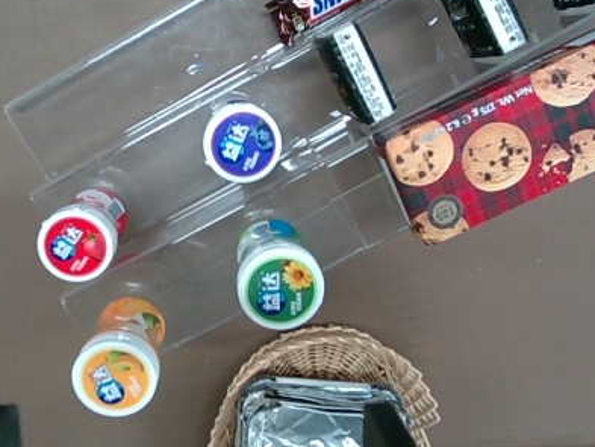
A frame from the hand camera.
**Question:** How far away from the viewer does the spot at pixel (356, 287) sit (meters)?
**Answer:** 0.627 m

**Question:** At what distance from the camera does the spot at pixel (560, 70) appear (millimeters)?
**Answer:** 397 mm

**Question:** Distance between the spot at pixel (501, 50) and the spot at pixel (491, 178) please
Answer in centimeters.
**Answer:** 8.8 cm

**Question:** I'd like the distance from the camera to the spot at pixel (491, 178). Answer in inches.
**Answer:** 16.0 in

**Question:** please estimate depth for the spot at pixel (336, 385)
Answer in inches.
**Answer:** 23.9 in

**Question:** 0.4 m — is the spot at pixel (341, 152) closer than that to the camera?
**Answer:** no

